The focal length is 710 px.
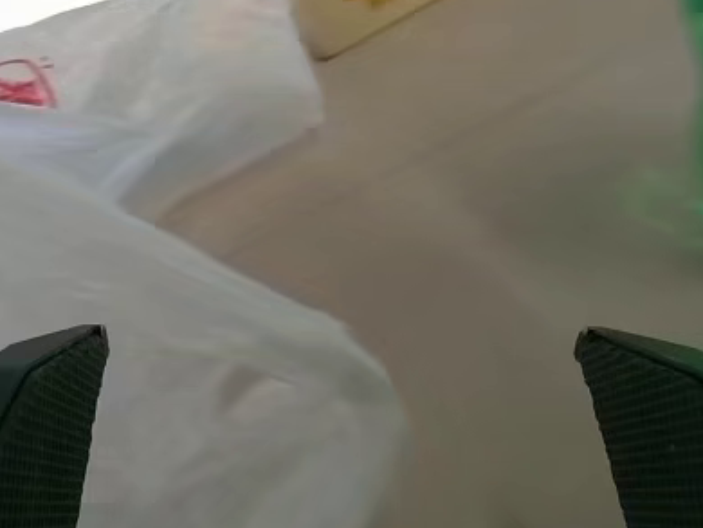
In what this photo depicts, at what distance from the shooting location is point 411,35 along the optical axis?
0.408m

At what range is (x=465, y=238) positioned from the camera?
0.223 meters

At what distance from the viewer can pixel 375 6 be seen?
432 mm

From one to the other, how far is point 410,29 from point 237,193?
155 mm

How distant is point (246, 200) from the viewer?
32.3 cm

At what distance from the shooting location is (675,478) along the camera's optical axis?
0.271ft

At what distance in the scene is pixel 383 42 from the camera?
0.417 metres

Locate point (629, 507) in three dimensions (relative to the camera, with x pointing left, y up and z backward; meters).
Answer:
(-0.035, -0.031, -0.093)

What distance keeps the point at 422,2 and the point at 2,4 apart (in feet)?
1.528

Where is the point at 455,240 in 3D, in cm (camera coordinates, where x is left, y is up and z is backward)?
(-3.1, 0.7, -22.4)

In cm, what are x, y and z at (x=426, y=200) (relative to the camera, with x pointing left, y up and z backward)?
(-2.5, 2.2, -25.2)

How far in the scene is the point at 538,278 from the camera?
0.635ft

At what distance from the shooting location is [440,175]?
0.263 metres

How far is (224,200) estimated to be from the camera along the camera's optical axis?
33.3cm
